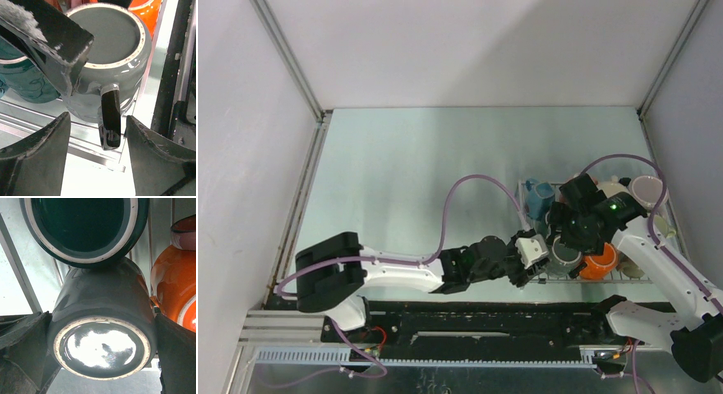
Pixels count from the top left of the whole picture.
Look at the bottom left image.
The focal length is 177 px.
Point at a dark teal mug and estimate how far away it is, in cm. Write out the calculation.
Location: (81, 222)
Opposite edges: (30, 233), (141, 233)
Size in pixels = 141 - 30 = 111 px
True size ≈ 7.3 cm
Distance from the camera = focal length · true size / size in pixels = 177 · 7.3 / 111 = 11.6 cm
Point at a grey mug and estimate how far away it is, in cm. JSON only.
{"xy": [104, 316], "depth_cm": 10.4}
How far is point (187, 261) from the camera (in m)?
0.145
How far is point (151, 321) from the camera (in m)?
0.114
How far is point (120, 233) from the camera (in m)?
0.109
